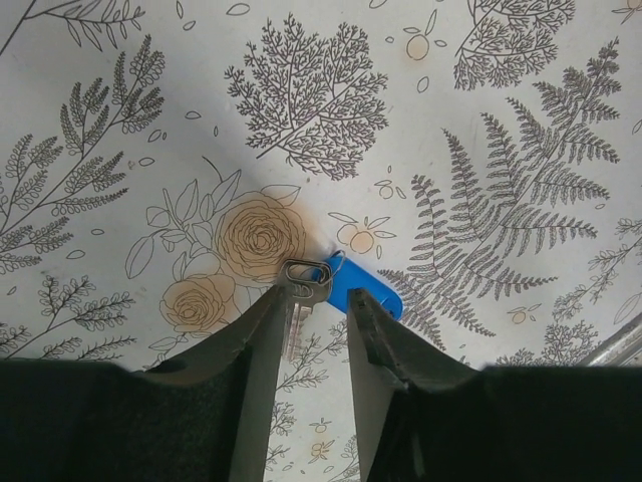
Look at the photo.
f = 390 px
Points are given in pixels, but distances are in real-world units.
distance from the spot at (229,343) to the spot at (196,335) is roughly 9.5 centimeters
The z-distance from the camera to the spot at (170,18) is 13.3 centimeters.
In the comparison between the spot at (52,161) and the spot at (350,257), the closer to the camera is the spot at (52,161).
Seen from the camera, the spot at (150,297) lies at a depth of 16.5 centimeters.
